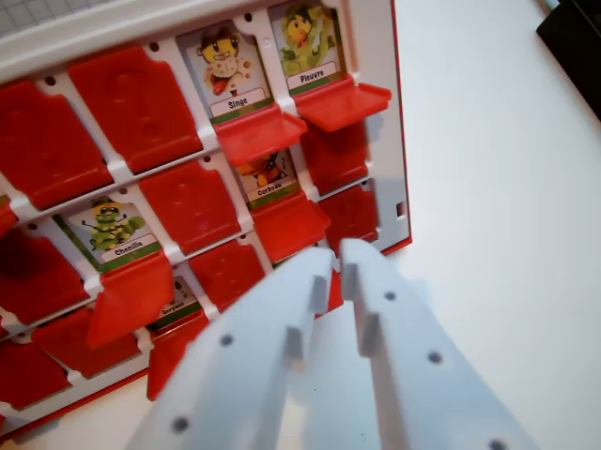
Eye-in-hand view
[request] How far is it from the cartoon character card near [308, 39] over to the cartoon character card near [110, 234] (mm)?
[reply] about 105 millimetres
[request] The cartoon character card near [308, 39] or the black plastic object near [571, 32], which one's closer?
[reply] the cartoon character card
